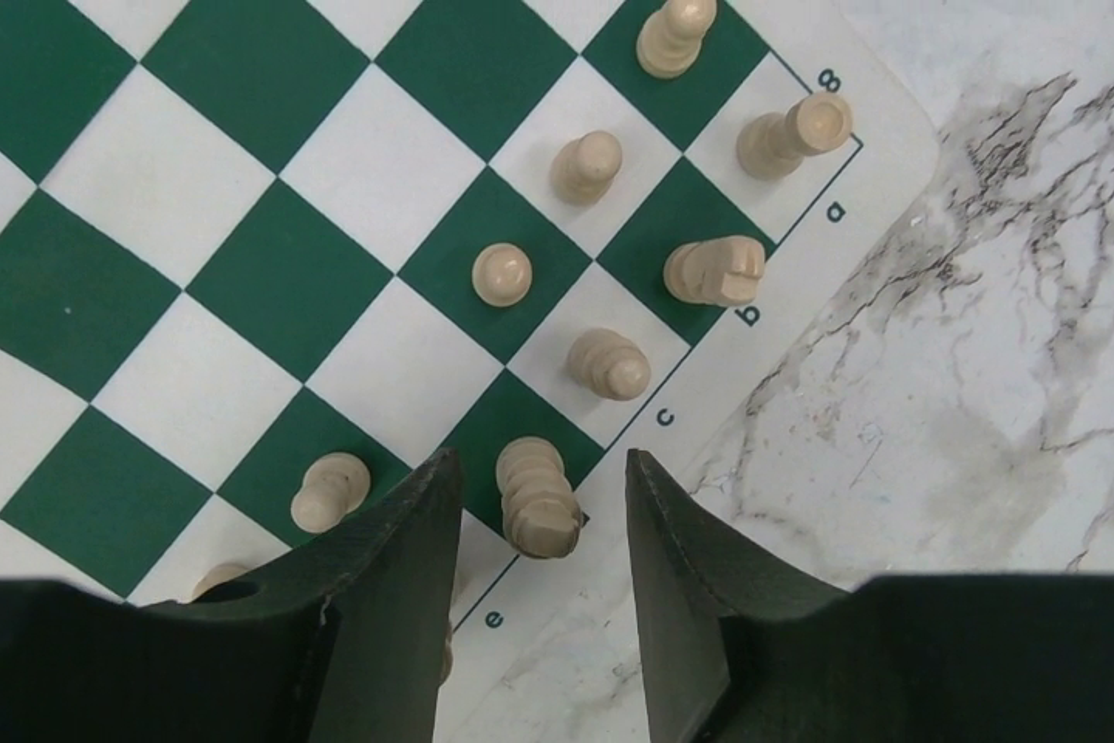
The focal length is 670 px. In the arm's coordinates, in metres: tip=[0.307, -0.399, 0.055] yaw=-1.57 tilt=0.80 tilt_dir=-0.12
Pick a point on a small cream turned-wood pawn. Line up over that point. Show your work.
Small cream turned-wood pawn: at (334, 486)
Where the gripper would land: (538, 453)
Error right in the picture ~ -0.048 m
Error up in the picture ~ -0.008 m
Picture right, in the arm's axes = (cos(yaw), sin(yaw)) = (cos(-1.57), sin(-1.57)) = (0.001, -1.000)
Picture up, in the arm's axes = (-sin(yaw), cos(yaw)) = (1.000, 0.001)
Move = error right * picture right + error up * picture up = -0.048 * (0.001, -1.000) + (-0.008) * (1.000, 0.001) = (-0.008, 0.048) m
Target = tip + move = (0.307, -0.399) + (-0.008, 0.048) = (0.299, -0.351) m
Length of the move = sqrt((-0.008)**2 + 0.048**2) = 0.049 m
Lined up already (within 0.02 m)? 0.049 >= 0.02, so no
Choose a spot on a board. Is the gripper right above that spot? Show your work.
Board: at (225, 177)
Where the gripper would land: (538, 453)
Error right in the picture ~ -0.076 m
Error up in the picture ~ 0.067 m
Picture right, in the arm's axes = (cos(yaw), sin(yaw)) = (cos(-1.57), sin(-1.57)) = (0.001, -1.000)
Picture up, in the arm's axes = (-sin(yaw), cos(yaw)) = (1.000, 0.001)
Move = error right * picture right + error up * picture up = -0.076 * (0.001, -1.000) + 0.067 * (1.000, 0.001) = (0.067, 0.076) m
Target = tip + move = (0.307, -0.399) + (0.067, 0.076) = (0.374, -0.323) m
Length of the move = sqrt(0.067**2 + 0.076**2) = 0.101 m
Lined up (within 0.02 m)? 0.101 >= 0.02, so no
